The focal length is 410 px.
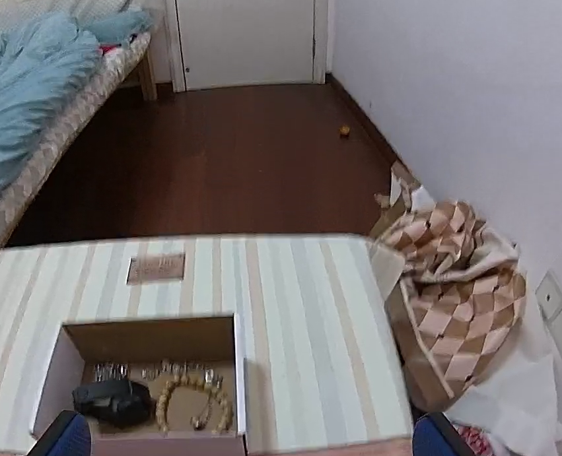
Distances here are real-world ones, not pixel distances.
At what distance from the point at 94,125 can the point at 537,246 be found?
2.118m

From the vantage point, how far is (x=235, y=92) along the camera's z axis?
235.5 cm

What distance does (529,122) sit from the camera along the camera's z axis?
0.749 m

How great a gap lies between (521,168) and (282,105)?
1545 millimetres

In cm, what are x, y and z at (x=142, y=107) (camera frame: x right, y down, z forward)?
(-78.1, -72.5, 221.8)

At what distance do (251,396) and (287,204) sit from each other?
1072 millimetres

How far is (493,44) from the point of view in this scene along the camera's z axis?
2.709 ft

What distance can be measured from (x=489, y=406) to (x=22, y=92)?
1228 mm

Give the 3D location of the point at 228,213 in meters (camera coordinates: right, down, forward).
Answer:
(-0.176, -0.050, 1.366)

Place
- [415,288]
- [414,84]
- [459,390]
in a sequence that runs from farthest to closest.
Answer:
[414,84] > [415,288] > [459,390]

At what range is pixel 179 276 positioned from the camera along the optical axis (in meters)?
0.493

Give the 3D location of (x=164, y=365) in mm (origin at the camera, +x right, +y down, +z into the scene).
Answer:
(-118, 138, 384)

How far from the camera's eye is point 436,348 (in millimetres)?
722

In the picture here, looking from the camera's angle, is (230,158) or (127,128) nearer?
(230,158)

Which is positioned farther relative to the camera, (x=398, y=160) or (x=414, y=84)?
(x=398, y=160)

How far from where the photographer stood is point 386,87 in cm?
159.6

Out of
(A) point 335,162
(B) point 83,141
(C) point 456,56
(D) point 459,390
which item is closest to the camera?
(D) point 459,390

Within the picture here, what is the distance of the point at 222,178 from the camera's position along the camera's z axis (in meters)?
1.541

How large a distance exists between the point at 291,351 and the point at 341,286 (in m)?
0.114

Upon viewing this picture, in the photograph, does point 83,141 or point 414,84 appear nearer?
point 414,84

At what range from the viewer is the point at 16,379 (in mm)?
364

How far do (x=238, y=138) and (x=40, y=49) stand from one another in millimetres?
948

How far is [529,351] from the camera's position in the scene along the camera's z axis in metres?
0.699
